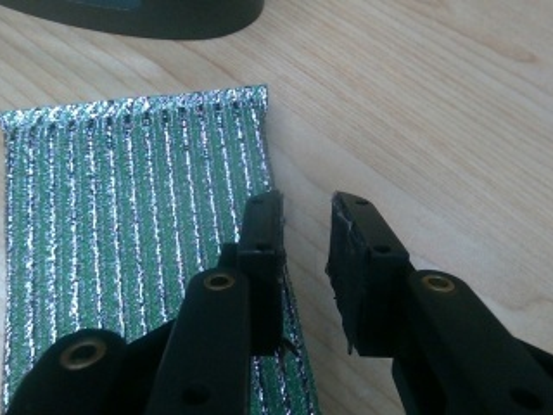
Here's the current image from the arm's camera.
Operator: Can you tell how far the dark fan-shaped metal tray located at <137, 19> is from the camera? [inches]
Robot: ~5.7in.
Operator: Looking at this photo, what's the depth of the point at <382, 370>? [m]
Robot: ~0.126m.
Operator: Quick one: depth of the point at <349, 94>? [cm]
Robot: ~15.7cm.
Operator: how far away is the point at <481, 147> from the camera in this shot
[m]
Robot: ~0.156m.
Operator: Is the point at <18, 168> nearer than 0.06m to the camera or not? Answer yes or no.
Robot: No.
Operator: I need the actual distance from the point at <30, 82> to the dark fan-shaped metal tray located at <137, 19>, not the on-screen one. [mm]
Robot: ~48mm.
